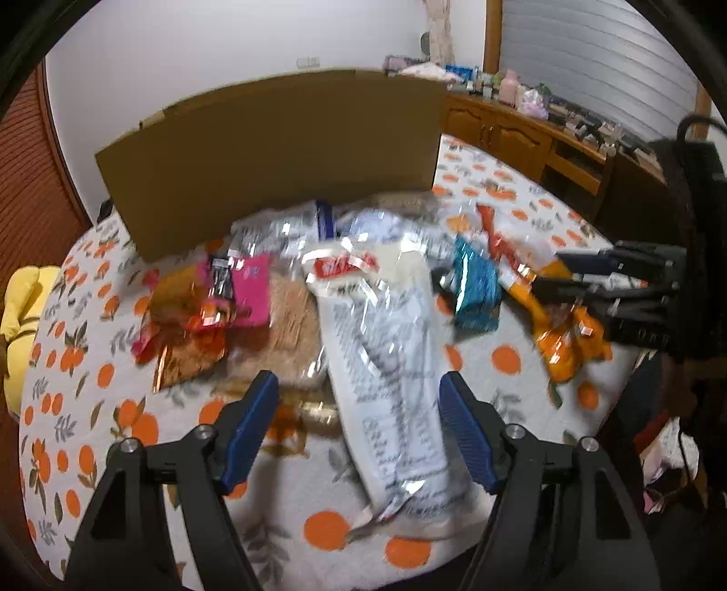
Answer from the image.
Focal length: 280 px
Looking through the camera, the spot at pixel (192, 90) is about 1.18 metres away.
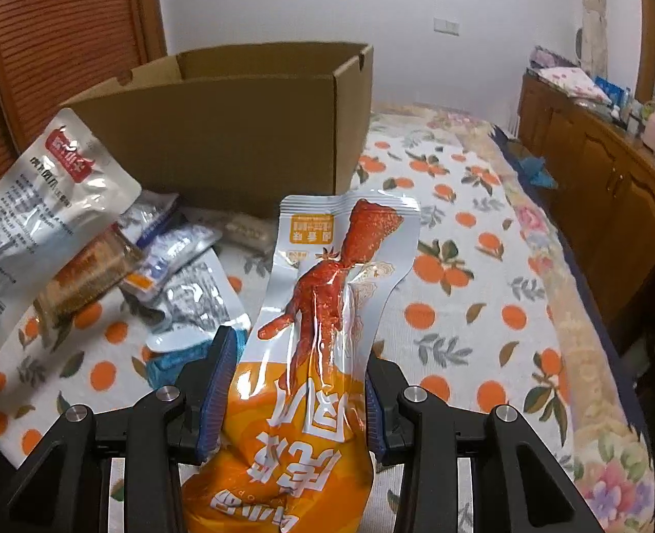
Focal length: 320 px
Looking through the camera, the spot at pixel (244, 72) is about 0.37 metres away.
